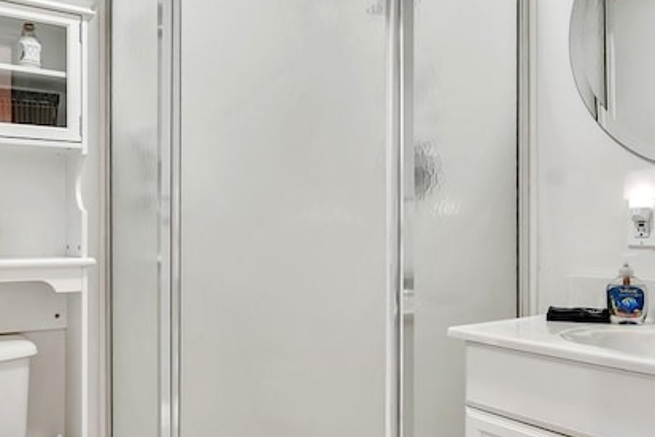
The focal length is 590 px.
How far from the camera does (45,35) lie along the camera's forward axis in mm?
1725

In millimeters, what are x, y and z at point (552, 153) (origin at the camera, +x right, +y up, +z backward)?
(619, 181, -1686)

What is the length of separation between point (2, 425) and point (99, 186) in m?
0.83

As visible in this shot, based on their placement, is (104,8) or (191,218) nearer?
(191,218)

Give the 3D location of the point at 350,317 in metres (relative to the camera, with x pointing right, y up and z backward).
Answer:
(0.06, -0.25, -1.49)

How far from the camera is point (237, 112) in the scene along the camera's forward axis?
159cm

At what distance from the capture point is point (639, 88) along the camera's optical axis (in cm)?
153

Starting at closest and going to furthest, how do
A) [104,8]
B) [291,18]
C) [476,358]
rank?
[476,358], [291,18], [104,8]

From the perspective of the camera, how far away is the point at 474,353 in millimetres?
1299

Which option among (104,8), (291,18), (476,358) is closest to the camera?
(476,358)

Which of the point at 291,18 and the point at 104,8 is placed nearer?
the point at 291,18

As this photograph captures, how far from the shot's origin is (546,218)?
170 centimetres

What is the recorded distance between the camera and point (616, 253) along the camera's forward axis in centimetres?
155

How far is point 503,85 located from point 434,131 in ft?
1.03

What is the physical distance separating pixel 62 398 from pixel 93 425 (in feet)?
0.53

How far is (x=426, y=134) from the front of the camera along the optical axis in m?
1.51

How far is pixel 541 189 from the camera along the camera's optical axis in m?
1.71

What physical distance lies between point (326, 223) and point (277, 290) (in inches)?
8.9

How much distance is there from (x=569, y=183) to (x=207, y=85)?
1.02 m

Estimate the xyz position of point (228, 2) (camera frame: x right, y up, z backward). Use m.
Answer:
(-0.27, 0.59, -1.60)

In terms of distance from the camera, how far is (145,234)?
5.75ft

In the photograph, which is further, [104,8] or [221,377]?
[104,8]

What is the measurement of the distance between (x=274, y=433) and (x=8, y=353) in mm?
841
